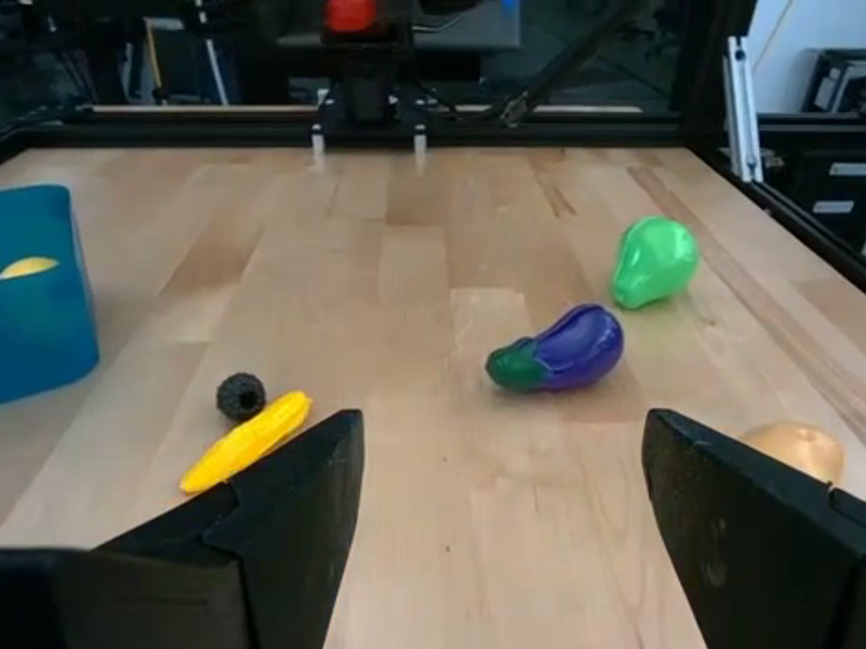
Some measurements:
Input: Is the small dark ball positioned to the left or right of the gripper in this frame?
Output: I'm going with left.
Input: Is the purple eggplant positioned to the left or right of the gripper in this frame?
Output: I'm going with right.
